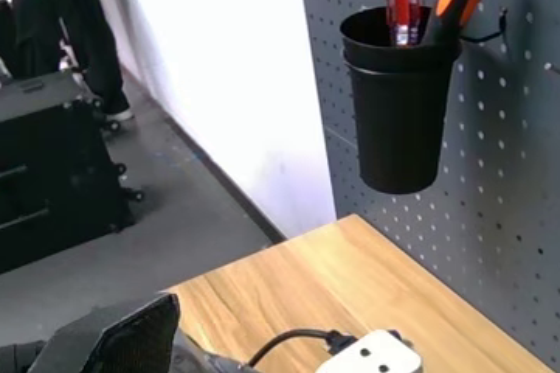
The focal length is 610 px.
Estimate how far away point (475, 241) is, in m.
0.586
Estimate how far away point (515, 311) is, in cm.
57.3
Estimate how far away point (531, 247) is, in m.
0.508
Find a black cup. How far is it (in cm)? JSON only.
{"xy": [399, 83], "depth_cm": 40.7}
